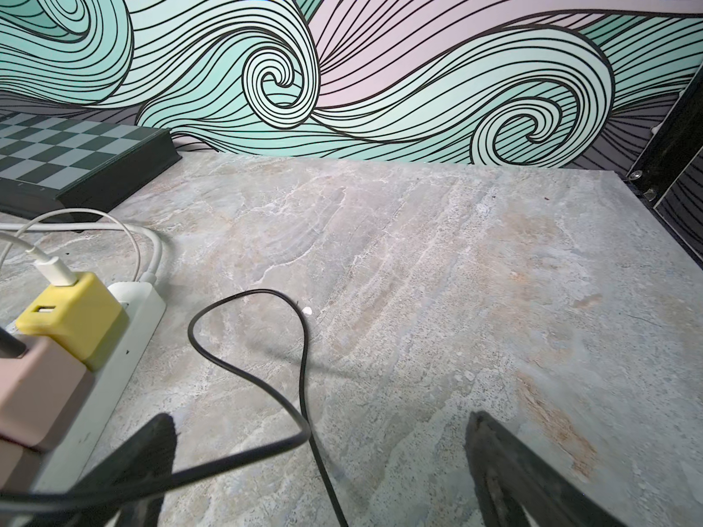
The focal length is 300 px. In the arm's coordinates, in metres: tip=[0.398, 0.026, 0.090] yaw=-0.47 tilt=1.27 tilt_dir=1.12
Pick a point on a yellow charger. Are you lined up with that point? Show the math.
Yellow charger: at (77, 310)
Going straight down, the gripper lands at: (327, 494)
Offset right in the picture ≈ -0.145 m
Offset up in the picture ≈ 0.073 m
Picture right, in the arm's axes = (cos(yaw), sin(yaw)) = (cos(-0.47), sin(-0.47)) = (0.892, -0.453)
Picture up, in the arm's axes = (-sin(yaw), cos(yaw)) = (0.453, 0.892)
Move = offset right × picture right + offset up × picture up = -0.145 × (0.892, -0.453) + 0.073 × (0.453, 0.892) = (-0.096, 0.131) m
Target = tip + move = (0.398, 0.026) + (-0.096, 0.131) = (0.302, 0.157) m
Distance to move = √((-0.096)² + 0.131²) = 0.162 m
Lined up (within 0.02 m)? 0.162 ≥ 0.02, so no
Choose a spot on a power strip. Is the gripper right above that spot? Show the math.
Power strip: at (131, 337)
Going straight down, the gripper lands at: (327, 494)
Offset right in the picture ≈ -0.140 m
Offset up in the picture ≈ 0.085 m
Picture right, in the arm's axes = (cos(yaw), sin(yaw)) = (cos(-0.47), sin(-0.47)) = (0.892, -0.453)
Picture up, in the arm's axes = (-sin(yaw), cos(yaw)) = (0.453, 0.892)
Move = offset right × picture right + offset up × picture up = -0.140 × (0.892, -0.453) + 0.085 × (0.453, 0.892) = (-0.086, 0.139) m
Target = tip + move = (0.398, 0.026) + (-0.086, 0.139) = (0.312, 0.165) m
Distance to move = √((-0.086)² + 0.139²) = 0.163 m
Lined up (within 0.02 m)? 0.163 ≥ 0.02, so no
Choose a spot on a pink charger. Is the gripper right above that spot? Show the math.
Pink charger: at (17, 391)
Going straight down, the gripper lands at: (327, 494)
Offset right in the picture ≈ -0.145 m
Offset up in the picture ≈ 0.027 m
Picture right, in the arm's axes = (cos(yaw), sin(yaw)) = (cos(-0.47), sin(-0.47)) = (0.892, -0.453)
Picture up, in the arm's axes = (-sin(yaw), cos(yaw)) = (0.453, 0.892)
Move = offset right × picture right + offset up × picture up = -0.145 × (0.892, -0.453) + 0.027 × (0.453, 0.892) = (-0.117, 0.090) m
Target = tip + move = (0.398, 0.026) + (-0.117, 0.090) = (0.281, 0.116) m
Distance to move = √((-0.117)² + 0.090²) = 0.148 m
Lined up (within 0.02 m)? 0.148 ≥ 0.02, so no
